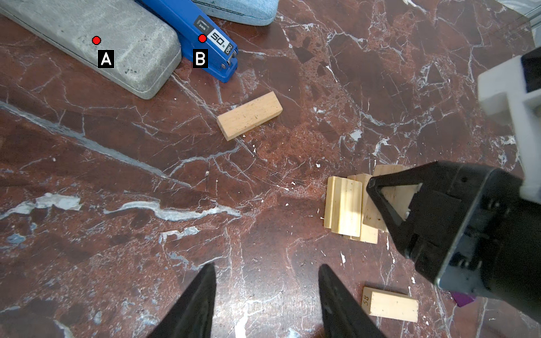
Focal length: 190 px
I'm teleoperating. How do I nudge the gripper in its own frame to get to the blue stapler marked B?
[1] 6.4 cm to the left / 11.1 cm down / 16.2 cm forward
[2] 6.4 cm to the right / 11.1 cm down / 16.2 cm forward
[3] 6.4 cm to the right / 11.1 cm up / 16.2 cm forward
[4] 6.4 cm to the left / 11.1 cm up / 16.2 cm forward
4

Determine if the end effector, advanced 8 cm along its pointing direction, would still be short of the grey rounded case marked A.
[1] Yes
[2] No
1

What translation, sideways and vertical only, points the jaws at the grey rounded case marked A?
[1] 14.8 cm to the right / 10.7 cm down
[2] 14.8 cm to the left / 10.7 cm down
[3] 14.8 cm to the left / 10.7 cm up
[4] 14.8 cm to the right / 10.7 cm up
3

